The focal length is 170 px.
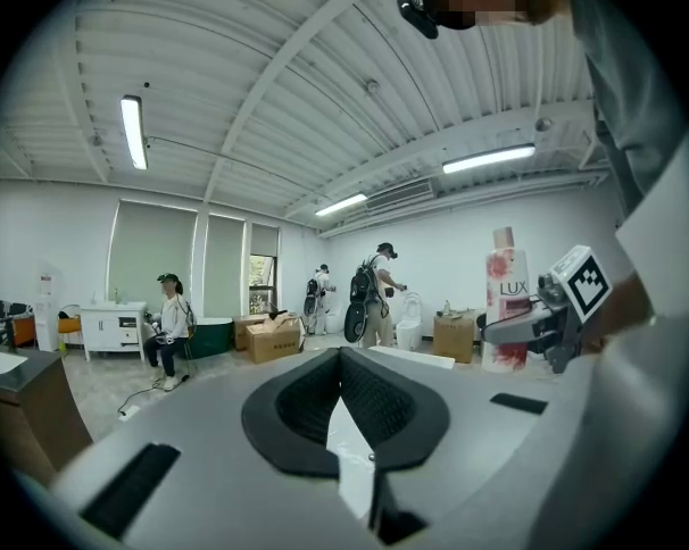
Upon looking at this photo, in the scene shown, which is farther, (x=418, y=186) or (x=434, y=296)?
(x=434, y=296)

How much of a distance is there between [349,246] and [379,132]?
2925 millimetres

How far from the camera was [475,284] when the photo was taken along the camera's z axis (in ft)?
8.549

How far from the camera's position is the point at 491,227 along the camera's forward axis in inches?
94.88

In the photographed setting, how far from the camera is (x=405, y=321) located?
117.16 inches

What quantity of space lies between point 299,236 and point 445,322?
364.6 cm

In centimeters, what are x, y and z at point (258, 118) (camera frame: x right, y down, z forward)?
(-86.6, -159.4, 123.9)

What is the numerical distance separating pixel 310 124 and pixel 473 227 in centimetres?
303.5

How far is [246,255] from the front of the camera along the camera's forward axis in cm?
319.8

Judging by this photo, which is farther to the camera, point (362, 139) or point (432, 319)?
point (432, 319)

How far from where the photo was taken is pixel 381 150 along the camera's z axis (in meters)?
1.889

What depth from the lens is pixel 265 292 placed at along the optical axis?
12.126ft

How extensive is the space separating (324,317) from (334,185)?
8.837 feet

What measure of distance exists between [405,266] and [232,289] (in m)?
3.533

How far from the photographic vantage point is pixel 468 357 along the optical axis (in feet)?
6.364

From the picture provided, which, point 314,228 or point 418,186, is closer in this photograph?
point 418,186

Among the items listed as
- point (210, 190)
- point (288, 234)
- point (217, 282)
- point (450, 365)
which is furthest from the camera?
point (288, 234)

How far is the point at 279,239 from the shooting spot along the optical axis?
3.791m

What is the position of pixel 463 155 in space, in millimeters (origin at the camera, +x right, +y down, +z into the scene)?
(1664, -1651, 1796)

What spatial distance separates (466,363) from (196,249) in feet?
15.415

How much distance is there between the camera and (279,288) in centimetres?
374.6

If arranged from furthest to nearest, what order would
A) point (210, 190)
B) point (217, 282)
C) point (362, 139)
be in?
point (217, 282), point (210, 190), point (362, 139)

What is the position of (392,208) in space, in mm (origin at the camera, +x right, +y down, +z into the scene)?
(936, -1279, 3097)
